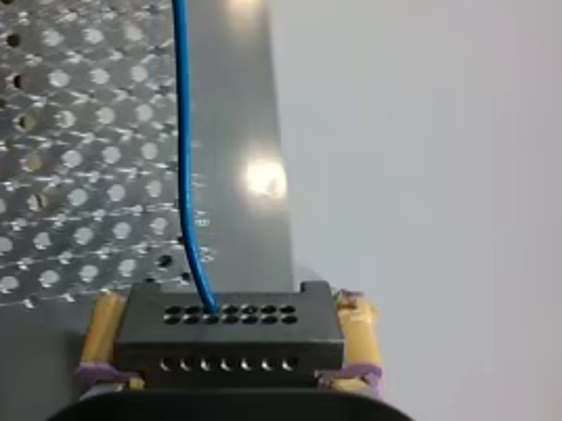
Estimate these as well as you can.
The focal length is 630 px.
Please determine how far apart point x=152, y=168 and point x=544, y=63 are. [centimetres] 24.6 cm.
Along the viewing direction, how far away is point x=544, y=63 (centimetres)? 40.1 cm.
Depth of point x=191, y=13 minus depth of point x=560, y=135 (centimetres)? -8.1 cm.
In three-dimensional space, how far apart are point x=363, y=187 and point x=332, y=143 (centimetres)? 3.2 cm.
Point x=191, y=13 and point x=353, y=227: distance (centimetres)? 14.7 cm.
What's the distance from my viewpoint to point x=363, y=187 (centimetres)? 36.6 cm.
